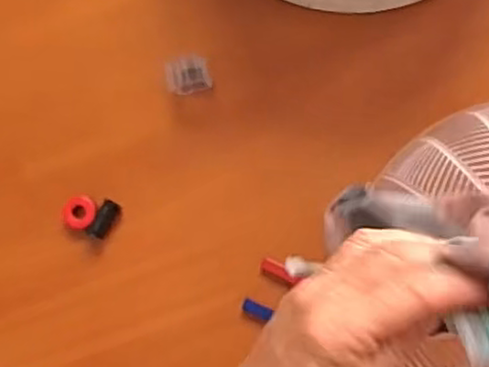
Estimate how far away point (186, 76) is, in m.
0.476
